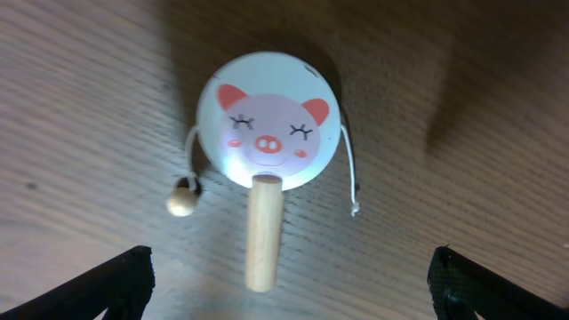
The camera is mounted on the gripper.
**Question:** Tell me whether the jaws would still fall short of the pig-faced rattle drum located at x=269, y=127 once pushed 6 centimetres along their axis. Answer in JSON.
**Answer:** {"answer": false}

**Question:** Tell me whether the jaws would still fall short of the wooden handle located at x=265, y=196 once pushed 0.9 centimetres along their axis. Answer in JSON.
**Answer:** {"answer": true}

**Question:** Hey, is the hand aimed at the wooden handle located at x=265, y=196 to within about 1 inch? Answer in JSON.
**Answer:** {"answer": true}

